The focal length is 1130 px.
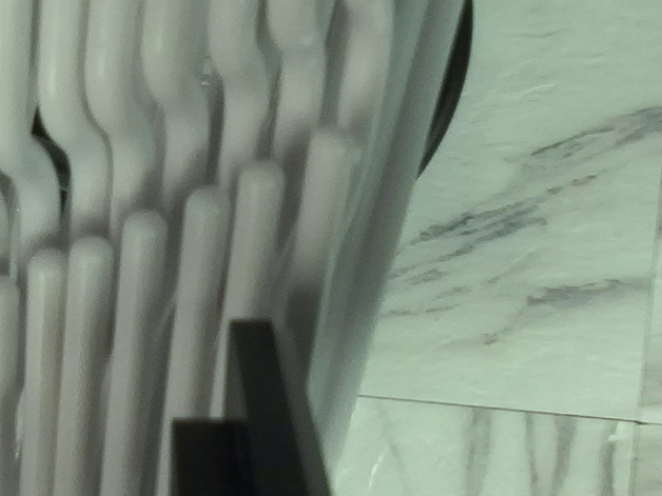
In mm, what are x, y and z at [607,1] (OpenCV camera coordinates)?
(80, -72, 374)

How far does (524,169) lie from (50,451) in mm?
227

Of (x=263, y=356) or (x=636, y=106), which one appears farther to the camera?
(x=636, y=106)

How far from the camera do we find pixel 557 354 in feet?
1.20

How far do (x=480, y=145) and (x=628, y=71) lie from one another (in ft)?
0.15

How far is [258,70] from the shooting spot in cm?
16.9

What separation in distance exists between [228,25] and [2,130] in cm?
3.6

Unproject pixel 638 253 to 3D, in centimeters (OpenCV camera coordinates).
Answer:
(8.9, 0.3, 36.6)

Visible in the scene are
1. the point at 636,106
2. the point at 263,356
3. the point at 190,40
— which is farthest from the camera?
the point at 636,106

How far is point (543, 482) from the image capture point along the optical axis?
0.36 m

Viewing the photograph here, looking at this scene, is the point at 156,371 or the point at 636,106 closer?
the point at 156,371

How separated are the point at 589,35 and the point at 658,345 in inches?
3.74

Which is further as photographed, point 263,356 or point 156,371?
point 156,371

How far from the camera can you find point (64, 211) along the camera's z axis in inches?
6.93

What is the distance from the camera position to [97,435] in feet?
0.58

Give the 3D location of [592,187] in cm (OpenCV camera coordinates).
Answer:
(7.7, -1.7, 37.0)

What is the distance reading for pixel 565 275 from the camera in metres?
0.37

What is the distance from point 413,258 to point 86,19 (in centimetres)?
22.2

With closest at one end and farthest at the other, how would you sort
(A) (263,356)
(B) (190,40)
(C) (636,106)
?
1. (A) (263,356)
2. (B) (190,40)
3. (C) (636,106)

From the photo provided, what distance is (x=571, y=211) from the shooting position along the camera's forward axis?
1.215ft

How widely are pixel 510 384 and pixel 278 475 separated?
0.852 ft

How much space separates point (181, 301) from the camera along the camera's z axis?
174 millimetres

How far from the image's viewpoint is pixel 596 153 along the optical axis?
37.1 centimetres
